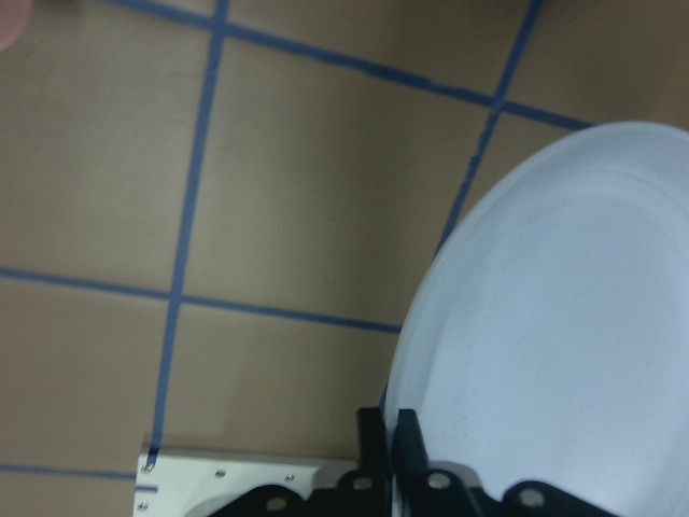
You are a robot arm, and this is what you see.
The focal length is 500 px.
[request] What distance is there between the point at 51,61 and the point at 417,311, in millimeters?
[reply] That's roughly 366 millimeters.
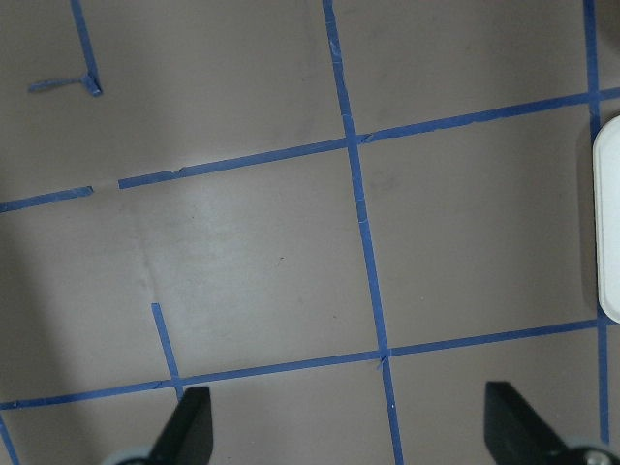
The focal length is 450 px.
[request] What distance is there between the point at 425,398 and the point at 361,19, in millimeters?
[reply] That's roughly 416 millimeters.
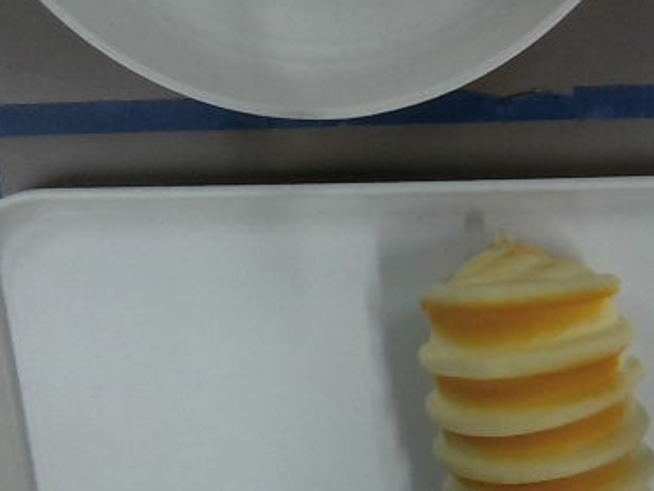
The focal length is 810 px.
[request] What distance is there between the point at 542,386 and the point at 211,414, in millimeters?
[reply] That's roughly 117 millimeters.
